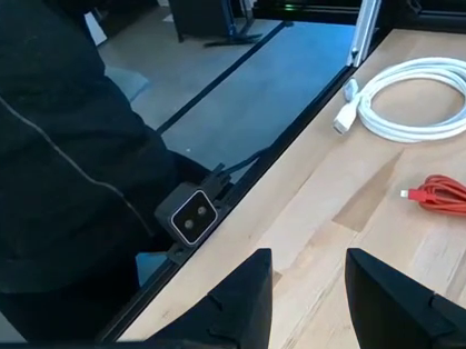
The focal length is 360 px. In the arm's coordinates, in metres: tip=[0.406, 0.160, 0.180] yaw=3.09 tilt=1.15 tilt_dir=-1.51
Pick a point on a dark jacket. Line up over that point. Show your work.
Dark jacket: pixel (51, 121)
Going straight down, the gripper lands: below the picture
Gap right in the picture: about -0.293 m
Gap up in the picture: about 0.284 m
Picture right, in the arm's axes = (cos(yaw), sin(yaw)) = (cos(3.09), sin(3.09)) = (-0.999, 0.052)
Picture up, in the arm's axes = (-sin(yaw), cos(yaw)) = (-0.052, -0.999)
Move = gap right * picture right + gap up * picture up = -0.293 * (-0.999, 0.052) + 0.284 * (-0.052, -0.999) = (0.278, -0.299) m
Goal = tip + move = (0.406, 0.160) + (0.278, -0.299) = (0.684, -0.139) m
Length of the move = sqrt(0.278^2 + (-0.299)^2) = 0.408 m
Already lined up (within 0.02 m)? 0.408 >= 0.02, so no
